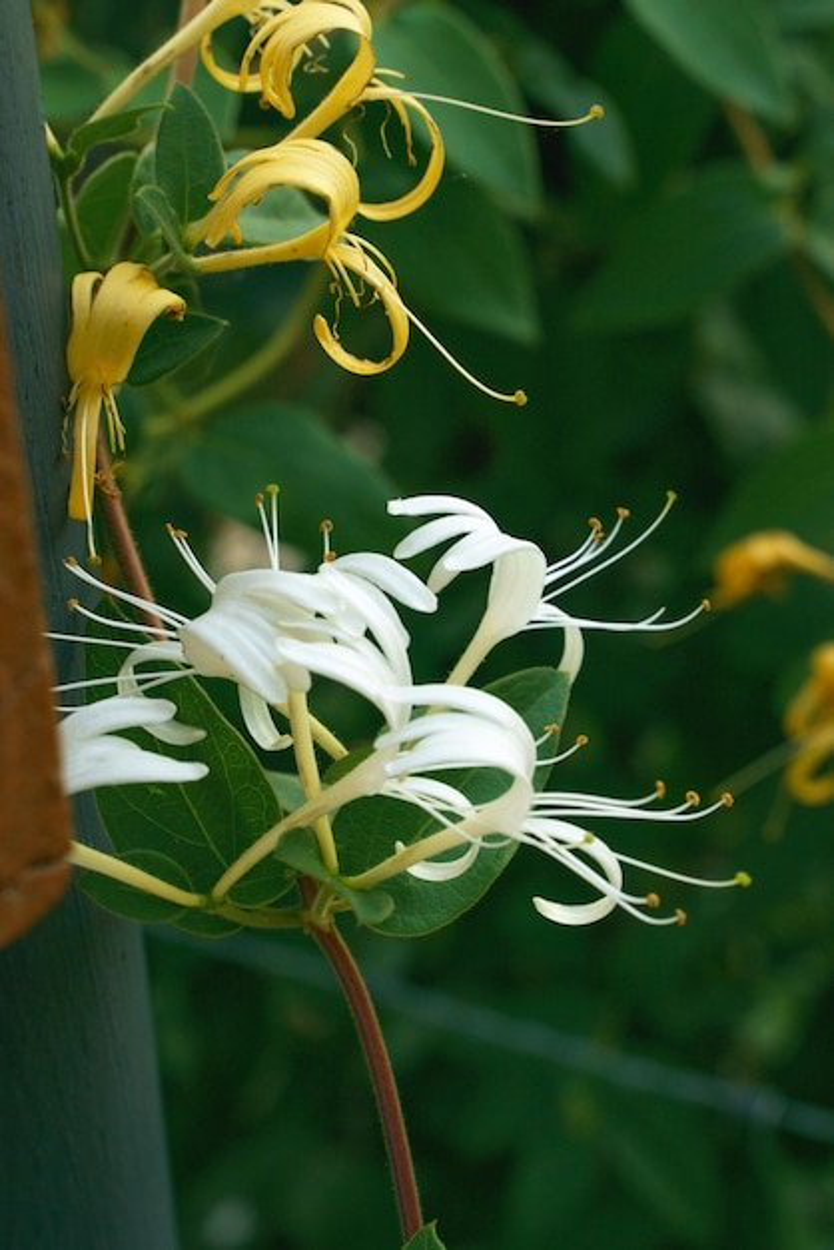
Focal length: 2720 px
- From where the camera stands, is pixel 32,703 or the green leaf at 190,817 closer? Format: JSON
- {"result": "pixel 32,703"}
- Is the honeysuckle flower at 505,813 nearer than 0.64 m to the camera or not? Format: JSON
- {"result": true}
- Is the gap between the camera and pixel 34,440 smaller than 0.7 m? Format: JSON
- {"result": true}
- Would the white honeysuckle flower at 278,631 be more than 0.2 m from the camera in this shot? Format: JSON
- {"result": true}
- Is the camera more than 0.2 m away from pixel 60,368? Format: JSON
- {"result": true}
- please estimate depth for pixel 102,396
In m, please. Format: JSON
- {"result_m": 0.355}
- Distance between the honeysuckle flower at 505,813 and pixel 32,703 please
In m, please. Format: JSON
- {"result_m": 0.083}
